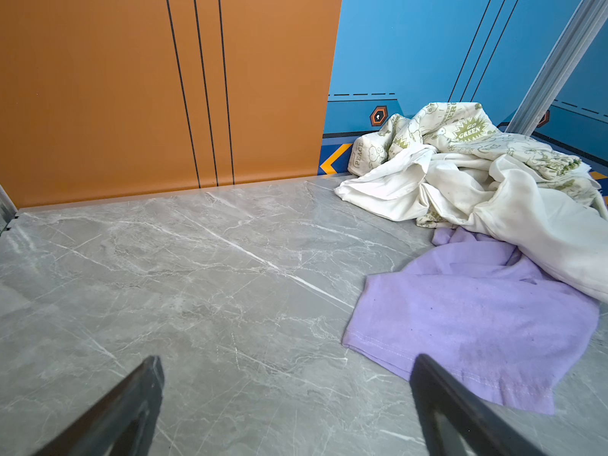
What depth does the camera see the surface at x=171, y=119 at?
roughly 44.0 cm
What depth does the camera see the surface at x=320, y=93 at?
roughly 50.8 cm
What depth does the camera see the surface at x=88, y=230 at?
roughly 39.1 cm
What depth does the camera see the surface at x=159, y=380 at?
roughly 8.7 cm
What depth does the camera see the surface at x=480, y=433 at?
roughly 6.8 cm
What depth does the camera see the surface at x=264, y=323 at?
roughly 31.7 cm
